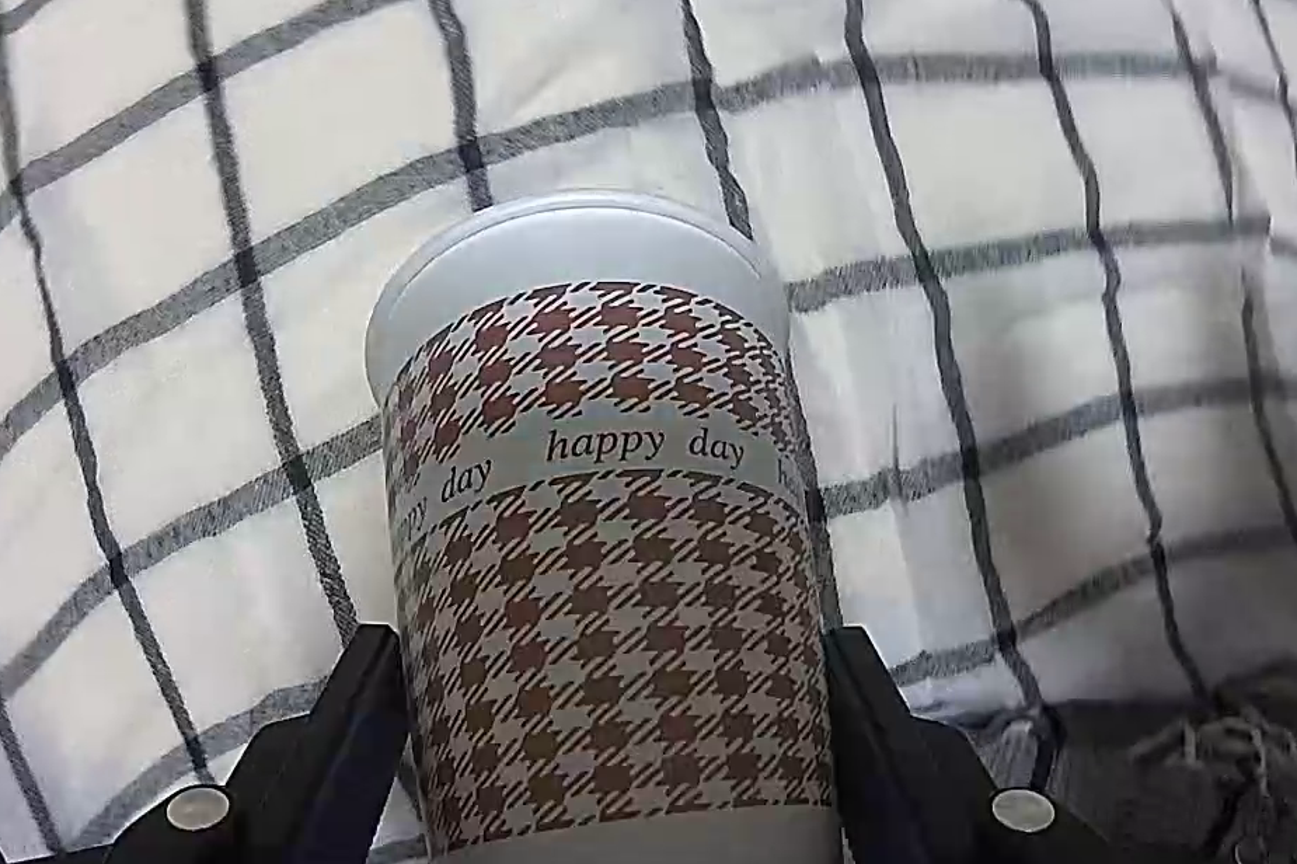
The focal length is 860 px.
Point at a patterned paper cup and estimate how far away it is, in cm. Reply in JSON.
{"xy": [575, 365], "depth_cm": 10.4}
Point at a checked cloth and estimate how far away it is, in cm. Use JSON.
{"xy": [1191, 453], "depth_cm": 21.7}
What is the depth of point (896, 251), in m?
0.204
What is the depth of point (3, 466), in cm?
19.0
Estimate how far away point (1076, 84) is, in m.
0.204
